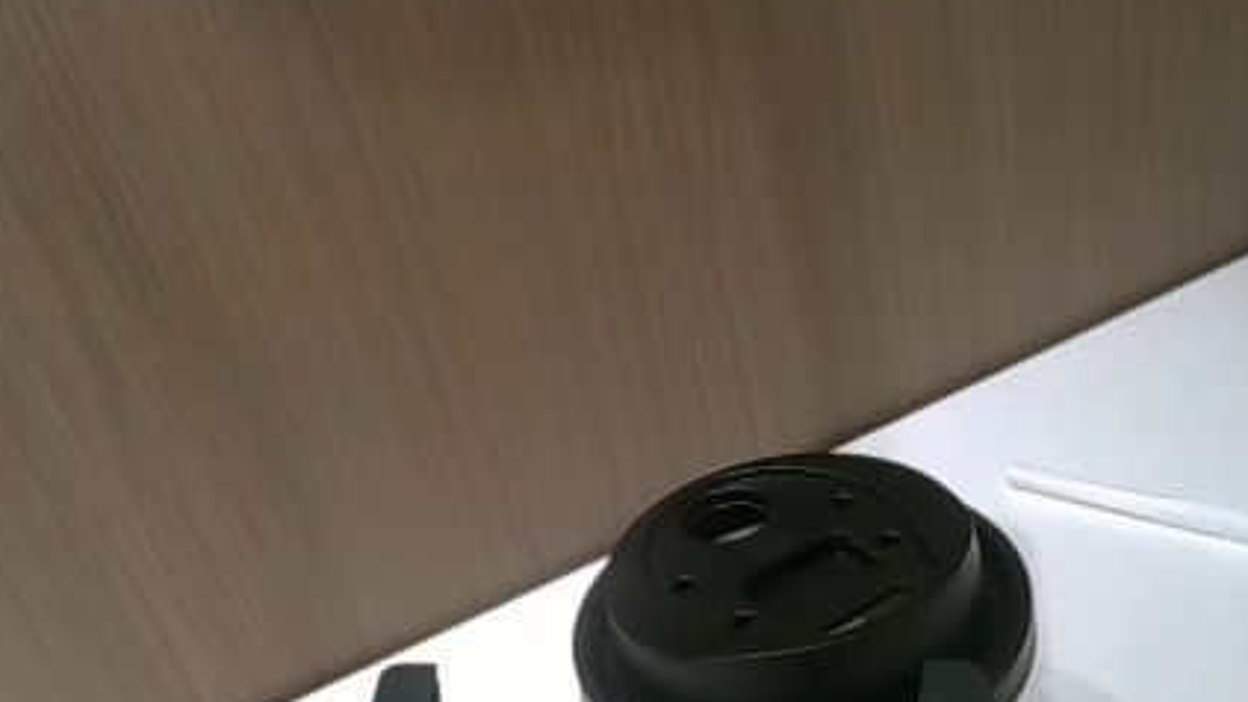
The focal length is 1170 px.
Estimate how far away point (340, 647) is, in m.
0.398
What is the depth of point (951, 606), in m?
0.190
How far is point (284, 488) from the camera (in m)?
0.369
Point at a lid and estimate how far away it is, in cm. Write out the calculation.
Location: (762, 626)
Endpoints: (580, 666), (1024, 581)
Size in the image = √((1024 − 580)² + (666 − 581)²) = 452 px
Physical size ≈ 8.1 cm
Depth = focal length × physical size / size in the image = 1170 × 8.1 / 452 = 21.0 cm
